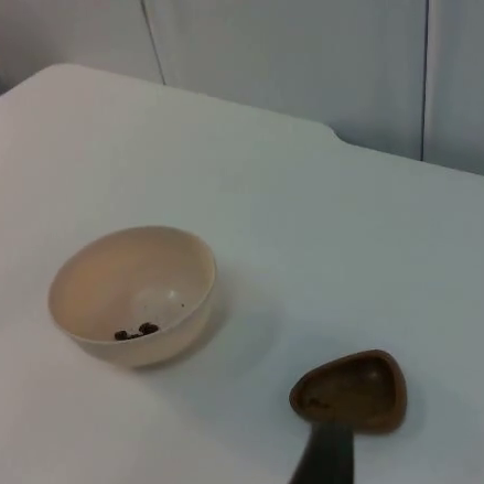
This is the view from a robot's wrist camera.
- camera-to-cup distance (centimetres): 55.6
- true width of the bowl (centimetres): 14.1
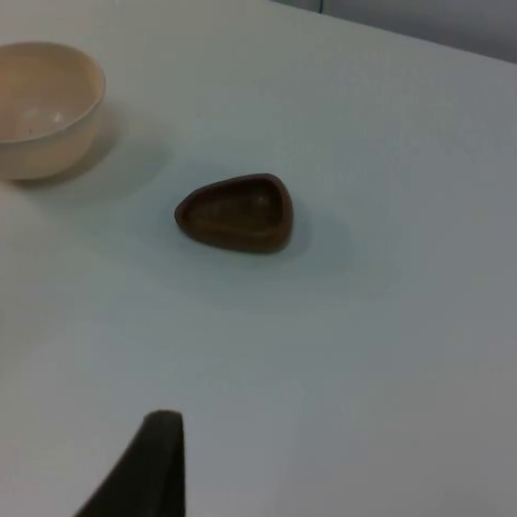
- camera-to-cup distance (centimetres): 53.5
